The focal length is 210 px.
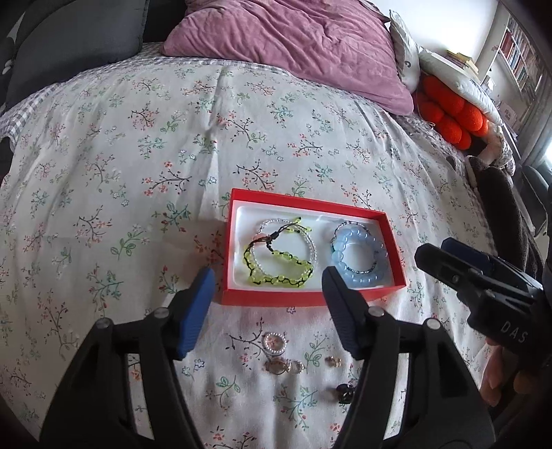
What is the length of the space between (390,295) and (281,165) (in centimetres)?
22.8

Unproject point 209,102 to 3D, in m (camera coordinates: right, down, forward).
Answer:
(-0.090, -0.182, 0.295)

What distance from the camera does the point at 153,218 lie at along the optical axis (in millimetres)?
201

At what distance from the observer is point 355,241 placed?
0.212 metres

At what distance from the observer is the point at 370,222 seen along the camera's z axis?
0.745 ft

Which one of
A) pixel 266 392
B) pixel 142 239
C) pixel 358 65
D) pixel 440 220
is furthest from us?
pixel 358 65

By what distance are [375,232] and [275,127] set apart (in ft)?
0.701

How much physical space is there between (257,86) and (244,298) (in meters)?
0.357

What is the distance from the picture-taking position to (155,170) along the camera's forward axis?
0.230m

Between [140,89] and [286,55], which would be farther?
[286,55]

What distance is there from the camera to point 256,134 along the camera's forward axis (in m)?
0.297

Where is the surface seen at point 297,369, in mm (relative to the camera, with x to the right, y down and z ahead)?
(29, 143, 161)

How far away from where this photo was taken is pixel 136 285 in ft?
0.532

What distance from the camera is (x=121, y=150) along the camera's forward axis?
0.771ft

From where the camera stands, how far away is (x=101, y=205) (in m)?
0.193

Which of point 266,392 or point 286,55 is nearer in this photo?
point 266,392

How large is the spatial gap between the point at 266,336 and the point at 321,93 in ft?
1.512

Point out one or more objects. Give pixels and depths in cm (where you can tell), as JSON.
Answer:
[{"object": "red box", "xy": [276, 298], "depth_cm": 15.9}, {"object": "yellow-green beaded bracelet", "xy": [276, 273]}, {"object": "pale blue bead bracelet", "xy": [359, 256]}]
